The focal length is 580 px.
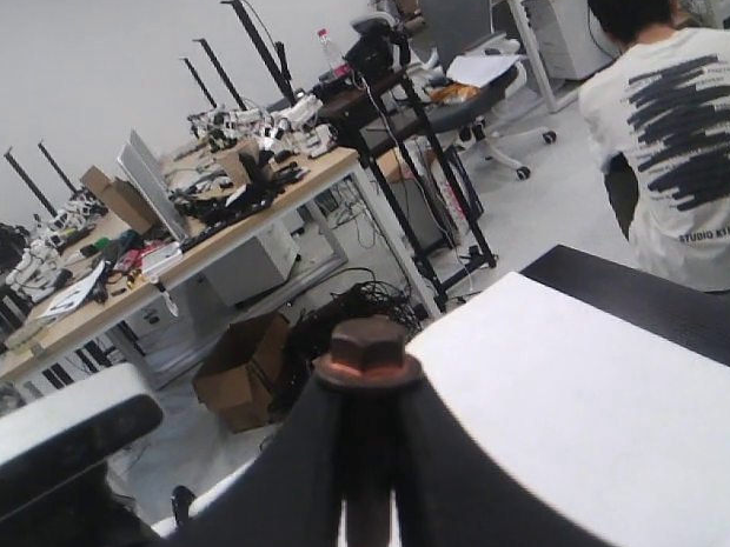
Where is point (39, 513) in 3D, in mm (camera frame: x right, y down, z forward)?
(-123, 91, 224)

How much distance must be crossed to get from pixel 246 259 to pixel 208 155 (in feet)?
2.481

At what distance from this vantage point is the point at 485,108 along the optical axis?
2.742 m

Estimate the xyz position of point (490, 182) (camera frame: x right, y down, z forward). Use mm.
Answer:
(650, -471, 2975)

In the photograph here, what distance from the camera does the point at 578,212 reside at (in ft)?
7.549

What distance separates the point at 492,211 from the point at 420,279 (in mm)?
797

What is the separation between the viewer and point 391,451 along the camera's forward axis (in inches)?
4.06

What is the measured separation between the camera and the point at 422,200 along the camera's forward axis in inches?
98.40

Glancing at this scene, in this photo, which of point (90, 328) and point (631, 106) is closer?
point (631, 106)

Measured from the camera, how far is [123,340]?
2.968 metres

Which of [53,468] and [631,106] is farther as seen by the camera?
[631,106]

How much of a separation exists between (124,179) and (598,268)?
6.006 ft

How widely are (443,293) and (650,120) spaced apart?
1.084 metres

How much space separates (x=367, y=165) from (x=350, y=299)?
1.677 ft

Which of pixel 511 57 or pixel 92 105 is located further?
pixel 92 105

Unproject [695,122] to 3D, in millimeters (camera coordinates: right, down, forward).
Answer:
(714, -326, 1243)

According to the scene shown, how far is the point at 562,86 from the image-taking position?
3.538m

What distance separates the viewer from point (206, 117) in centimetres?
362.7

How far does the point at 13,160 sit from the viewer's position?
10.470ft

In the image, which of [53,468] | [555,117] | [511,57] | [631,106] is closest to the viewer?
[53,468]

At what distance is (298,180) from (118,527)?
1608mm

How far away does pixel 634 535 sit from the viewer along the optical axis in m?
0.423

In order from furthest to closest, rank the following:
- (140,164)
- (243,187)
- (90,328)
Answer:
(140,164), (243,187), (90,328)
